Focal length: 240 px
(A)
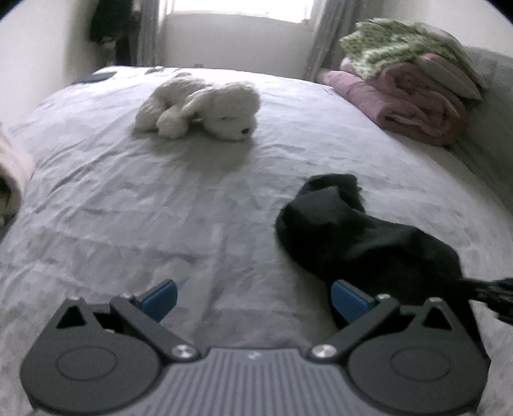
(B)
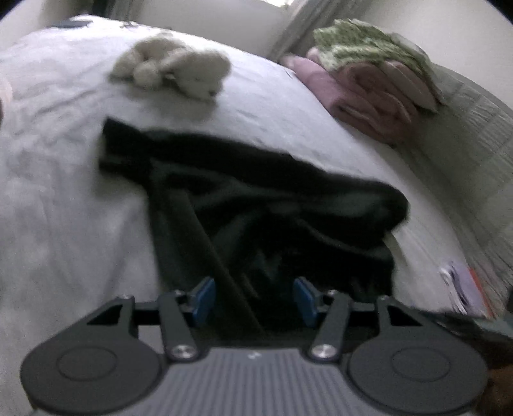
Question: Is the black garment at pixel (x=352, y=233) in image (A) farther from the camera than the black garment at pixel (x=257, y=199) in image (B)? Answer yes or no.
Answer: no

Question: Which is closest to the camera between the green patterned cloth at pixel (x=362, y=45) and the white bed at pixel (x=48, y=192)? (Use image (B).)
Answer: the white bed

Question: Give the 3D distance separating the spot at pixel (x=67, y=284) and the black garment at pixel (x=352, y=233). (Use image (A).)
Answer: approx. 299 mm

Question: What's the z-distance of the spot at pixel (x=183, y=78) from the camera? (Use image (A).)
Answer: approx. 476 mm

